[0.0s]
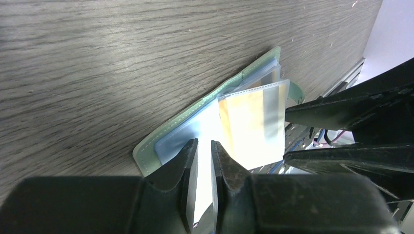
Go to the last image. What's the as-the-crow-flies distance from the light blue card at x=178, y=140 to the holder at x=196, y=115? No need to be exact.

0.02 metres

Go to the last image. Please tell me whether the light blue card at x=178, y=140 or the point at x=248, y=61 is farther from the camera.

the point at x=248, y=61

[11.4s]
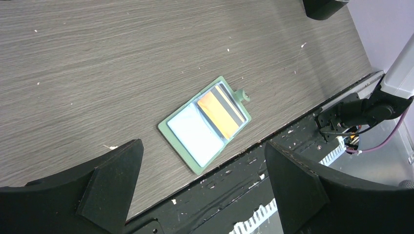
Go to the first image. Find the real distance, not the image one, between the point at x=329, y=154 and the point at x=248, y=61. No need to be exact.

0.09 metres

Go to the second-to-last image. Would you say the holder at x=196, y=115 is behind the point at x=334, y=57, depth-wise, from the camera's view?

no

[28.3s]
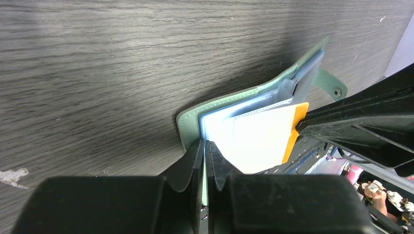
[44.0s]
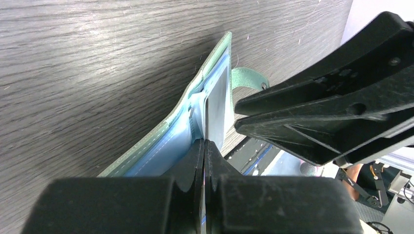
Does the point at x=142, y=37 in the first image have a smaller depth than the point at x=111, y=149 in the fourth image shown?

yes

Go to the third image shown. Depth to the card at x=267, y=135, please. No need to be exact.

0.16 metres

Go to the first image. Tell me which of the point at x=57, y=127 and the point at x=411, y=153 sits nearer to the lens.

the point at x=57, y=127

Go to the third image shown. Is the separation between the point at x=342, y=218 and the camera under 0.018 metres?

no

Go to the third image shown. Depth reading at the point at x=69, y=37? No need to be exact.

0.08 metres

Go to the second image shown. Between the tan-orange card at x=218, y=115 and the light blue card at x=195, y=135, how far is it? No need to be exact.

0.06 metres

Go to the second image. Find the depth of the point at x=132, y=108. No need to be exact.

0.32 metres

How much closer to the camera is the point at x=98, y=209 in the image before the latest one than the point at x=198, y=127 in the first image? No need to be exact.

0.12 metres

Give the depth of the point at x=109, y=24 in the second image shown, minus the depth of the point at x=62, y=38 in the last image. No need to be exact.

0.23 metres

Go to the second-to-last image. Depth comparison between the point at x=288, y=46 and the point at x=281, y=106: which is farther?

the point at x=288, y=46

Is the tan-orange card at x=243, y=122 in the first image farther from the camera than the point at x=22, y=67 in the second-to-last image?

yes

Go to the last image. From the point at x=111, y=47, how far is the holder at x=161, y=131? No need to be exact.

0.05 metres

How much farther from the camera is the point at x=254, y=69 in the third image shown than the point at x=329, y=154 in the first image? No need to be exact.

0.02 metres

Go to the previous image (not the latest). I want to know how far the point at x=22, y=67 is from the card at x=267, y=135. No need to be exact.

0.14 metres

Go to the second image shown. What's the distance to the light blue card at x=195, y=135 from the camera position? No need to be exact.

0.35 metres

